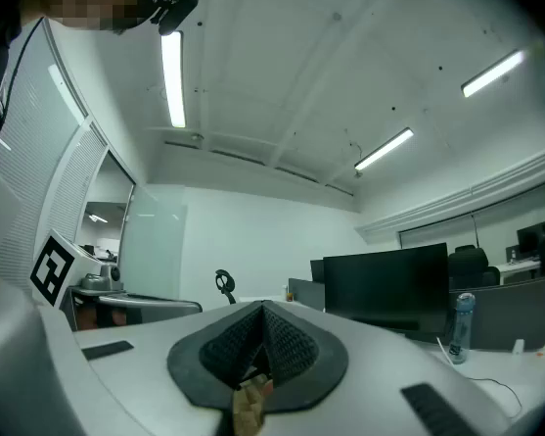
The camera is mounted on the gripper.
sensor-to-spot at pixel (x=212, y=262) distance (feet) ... 7
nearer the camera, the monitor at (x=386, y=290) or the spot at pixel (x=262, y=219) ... monitor at (x=386, y=290)
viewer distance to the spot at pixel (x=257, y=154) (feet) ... 11
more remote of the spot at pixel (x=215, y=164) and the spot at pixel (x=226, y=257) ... spot at pixel (x=215, y=164)
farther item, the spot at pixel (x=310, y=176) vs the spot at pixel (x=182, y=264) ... spot at pixel (x=310, y=176)
